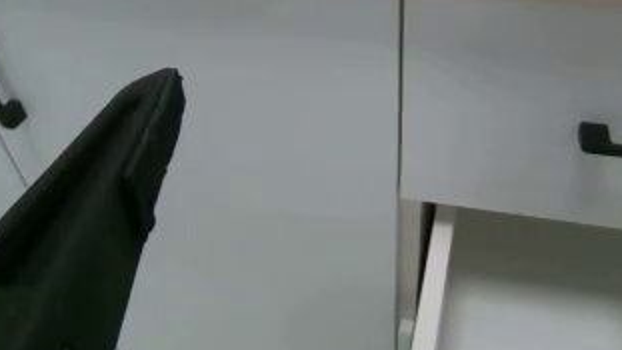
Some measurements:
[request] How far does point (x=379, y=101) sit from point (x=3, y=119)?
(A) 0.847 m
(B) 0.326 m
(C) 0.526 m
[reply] (B)
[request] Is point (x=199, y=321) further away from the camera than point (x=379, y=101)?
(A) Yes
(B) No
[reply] (A)
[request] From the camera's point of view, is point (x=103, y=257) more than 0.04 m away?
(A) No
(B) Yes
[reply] (B)
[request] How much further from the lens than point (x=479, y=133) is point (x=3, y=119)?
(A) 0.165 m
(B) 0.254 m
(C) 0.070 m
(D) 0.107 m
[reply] (D)
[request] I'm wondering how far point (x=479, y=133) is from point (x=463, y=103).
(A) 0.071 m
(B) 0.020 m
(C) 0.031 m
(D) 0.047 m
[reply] (C)
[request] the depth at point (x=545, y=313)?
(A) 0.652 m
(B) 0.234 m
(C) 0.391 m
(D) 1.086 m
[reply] (A)
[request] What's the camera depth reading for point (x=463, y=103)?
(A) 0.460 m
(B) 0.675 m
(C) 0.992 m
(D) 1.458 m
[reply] (A)
